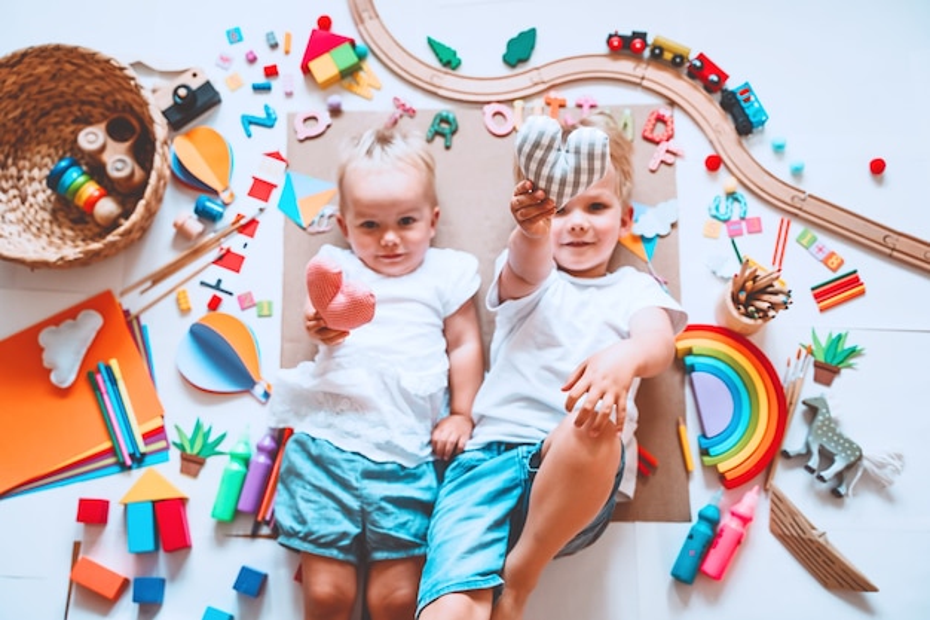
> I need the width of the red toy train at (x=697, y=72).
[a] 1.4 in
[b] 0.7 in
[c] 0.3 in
[a]
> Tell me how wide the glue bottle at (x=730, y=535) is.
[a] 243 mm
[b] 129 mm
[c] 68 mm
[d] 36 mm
[d]
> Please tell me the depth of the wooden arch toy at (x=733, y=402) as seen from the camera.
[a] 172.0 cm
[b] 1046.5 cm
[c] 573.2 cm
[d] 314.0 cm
[a]
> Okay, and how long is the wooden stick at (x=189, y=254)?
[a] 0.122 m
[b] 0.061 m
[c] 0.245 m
[c]
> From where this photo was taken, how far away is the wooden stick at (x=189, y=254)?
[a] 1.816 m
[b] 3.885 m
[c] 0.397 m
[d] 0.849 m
[a]
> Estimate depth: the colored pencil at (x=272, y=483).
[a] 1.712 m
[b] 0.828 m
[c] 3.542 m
[a]
